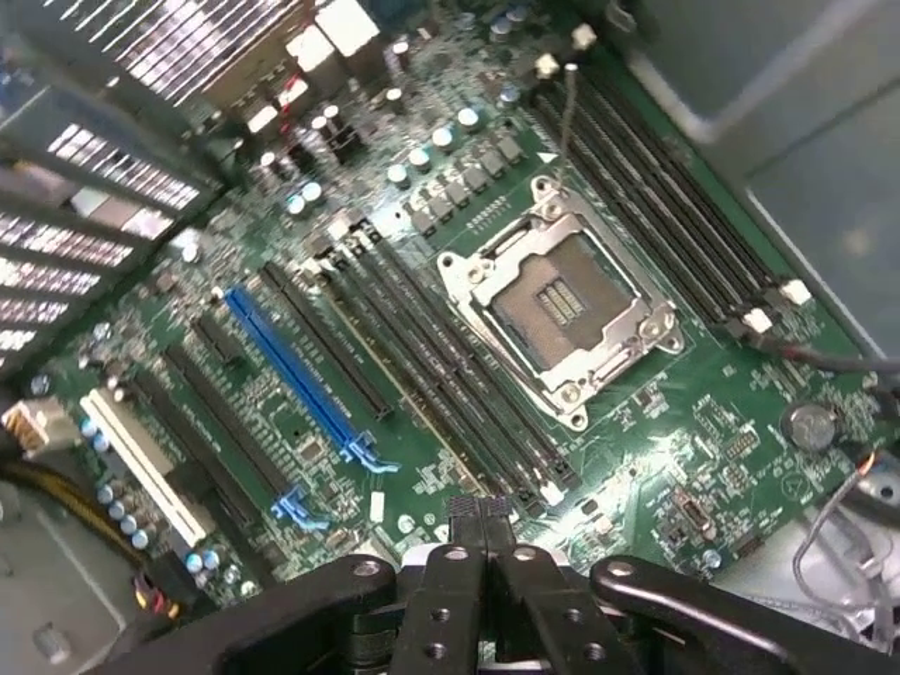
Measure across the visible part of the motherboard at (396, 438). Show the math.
Actual span ≈ 31.1 cm
Edges: (210, 593), (715, 175)
Span in pixels = √((715 - 210)² + (593 - 175)²) = 656 px
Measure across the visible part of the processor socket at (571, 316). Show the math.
Actual span ≈ 8.4 cm
Edges: (502, 230), (618, 374)
Span in pixels = √((618 - 502)² + (374 - 230)²) = 185 px
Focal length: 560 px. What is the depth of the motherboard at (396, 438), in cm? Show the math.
Depth = focal length · actual span / span in pixels = 560 · 31.1 / 656 = 26.5 cm
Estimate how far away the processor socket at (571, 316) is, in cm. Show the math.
Depth = focal length · actual span / span in pixels = 560 · 8.4 / 185 = 25.4 cm
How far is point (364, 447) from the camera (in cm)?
25.3
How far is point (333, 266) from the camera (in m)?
0.258
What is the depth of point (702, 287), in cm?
25.2
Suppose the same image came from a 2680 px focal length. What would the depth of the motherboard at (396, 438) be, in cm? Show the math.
Depth = focal length · actual span / span in pixels = 2680 · 31.1 / 656 = 127.1 cm
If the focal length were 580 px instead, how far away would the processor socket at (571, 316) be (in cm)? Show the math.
Depth = focal length · actual span / span in pixels = 580 · 8.4 / 185 = 26.3 cm
